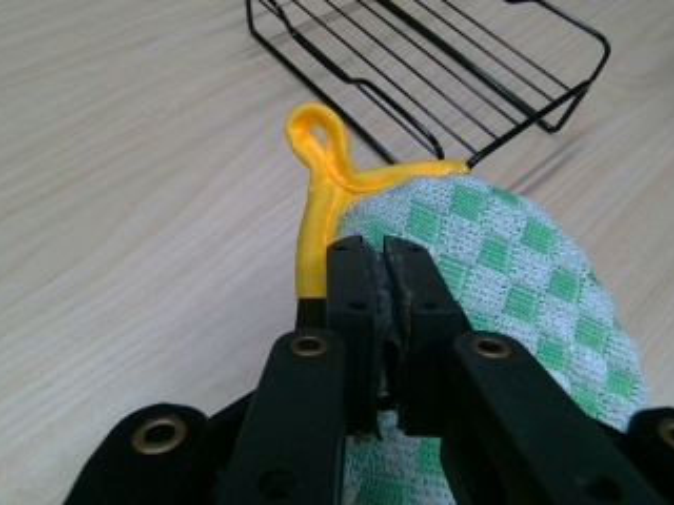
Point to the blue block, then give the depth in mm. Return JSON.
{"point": null, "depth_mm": null}
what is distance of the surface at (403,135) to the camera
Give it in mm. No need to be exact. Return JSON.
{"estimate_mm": 291}
